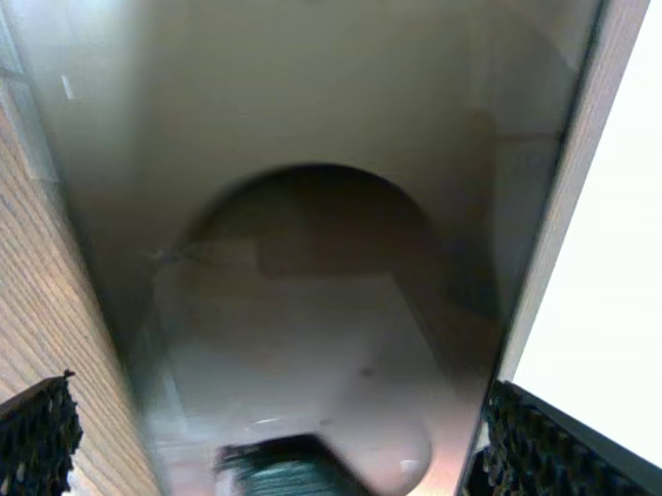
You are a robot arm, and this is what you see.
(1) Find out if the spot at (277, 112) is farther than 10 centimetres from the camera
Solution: Yes
